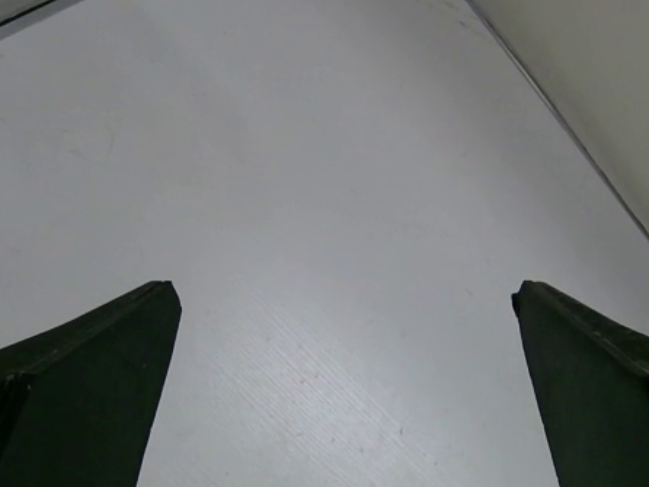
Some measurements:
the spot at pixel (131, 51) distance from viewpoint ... 0.445 metres
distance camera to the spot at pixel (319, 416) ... 0.442 metres
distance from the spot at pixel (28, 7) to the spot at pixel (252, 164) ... 0.202 metres
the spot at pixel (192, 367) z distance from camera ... 0.410 metres
